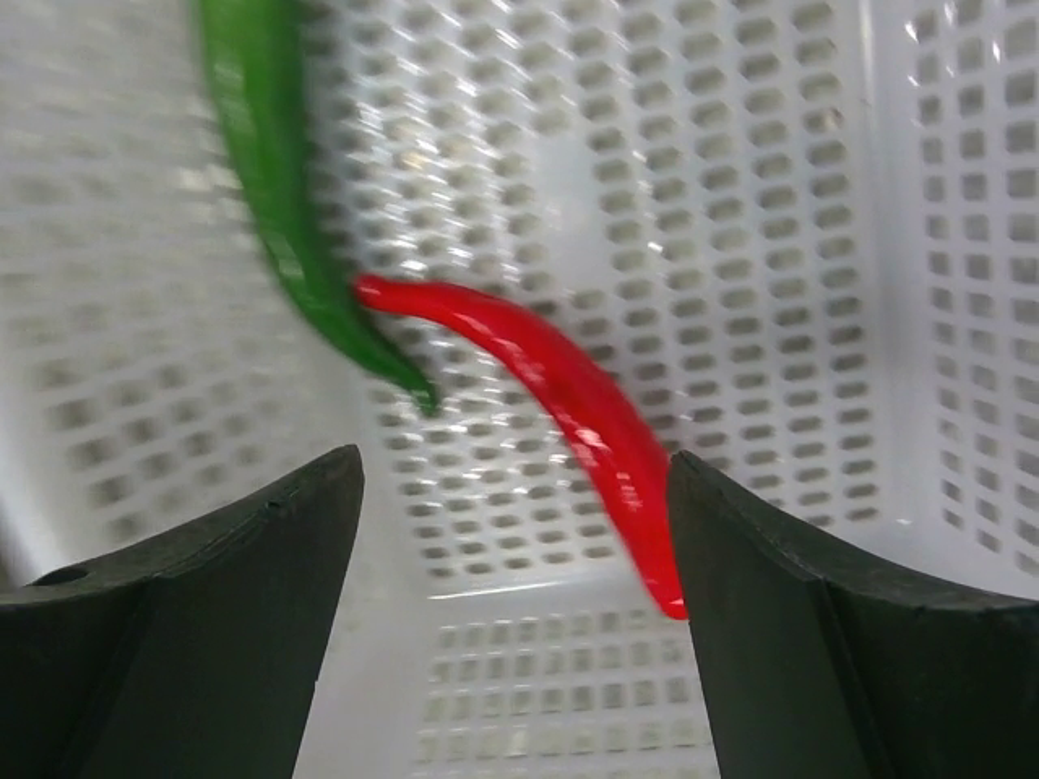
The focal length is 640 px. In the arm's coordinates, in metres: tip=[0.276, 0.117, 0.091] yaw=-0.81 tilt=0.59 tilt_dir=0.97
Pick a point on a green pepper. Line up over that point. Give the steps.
Green pepper: pixel (250, 36)
Spot straight below the gripper: (541, 394)
Error right in the image ≈ -0.080 m
Error up in the image ≈ 0.102 m
Image right, in the arm's axes = (cos(yaw), sin(yaw)) = (cos(-0.81), sin(-0.81)) = (0.689, -0.724)
Image up, in the arm's axes = (-sin(yaw), cos(yaw)) = (0.724, 0.689)
Move = error right × image right + error up × image up = -0.080 × (0.689, -0.724) + 0.102 × (0.724, 0.689) = (0.019, 0.128) m
Target = tip + move = (0.276, 0.117) + (0.019, 0.128) = (0.295, 0.245) m
Distance to move = √(0.019² + 0.128²) = 0.129 m
Lined up before moving (within 0.02 m)? 0.129 ≥ 0.02, so no
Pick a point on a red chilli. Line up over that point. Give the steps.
Red chilli: pixel (614, 447)
Spot straight below the gripper: (541, 394)
Error right in the image ≈ 0.024 m
Error up in the image ≈ -0.016 m
Image right, in the arm's axes = (cos(yaw), sin(yaw)) = (cos(-0.81), sin(-0.81)) = (0.689, -0.724)
Image up, in the arm's axes = (-sin(yaw), cos(yaw)) = (0.724, 0.689)
Move = error right × image right + error up × image up = 0.024 × (0.689, -0.724) + (-0.016) × (0.724, 0.689) = (0.005, -0.028) m
Target = tip + move = (0.276, 0.117) + (0.005, -0.028) = (0.281, 0.089) m
Distance to move = √(0.005² + (-0.028)²) = 0.028 m
Lined up before moving (within 0.02 m)? 0.028 ≥ 0.02, so no
